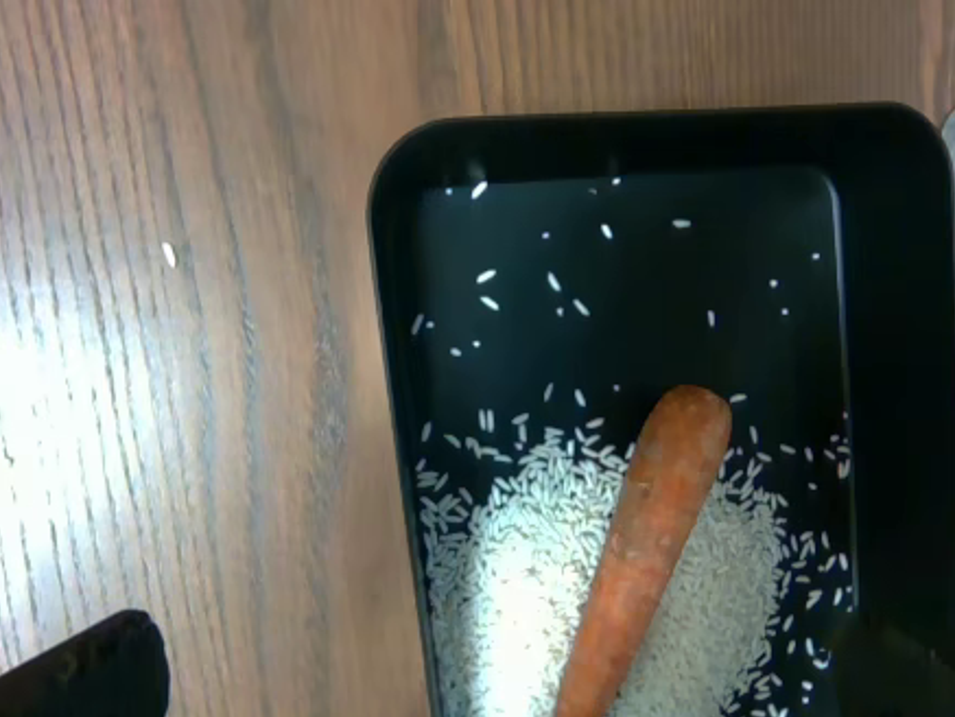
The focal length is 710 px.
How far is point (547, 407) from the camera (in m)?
0.237
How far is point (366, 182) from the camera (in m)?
0.220
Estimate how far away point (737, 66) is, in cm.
25.0
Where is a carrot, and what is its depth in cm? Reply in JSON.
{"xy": [685, 440], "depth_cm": 22.2}
